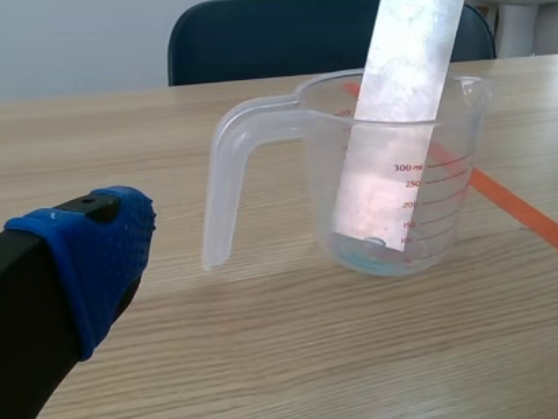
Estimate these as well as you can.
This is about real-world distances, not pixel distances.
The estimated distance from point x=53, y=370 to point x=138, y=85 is 1.40 meters.
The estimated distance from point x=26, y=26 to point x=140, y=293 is 1.16 meters.
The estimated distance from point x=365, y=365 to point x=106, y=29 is 1.29 meters.
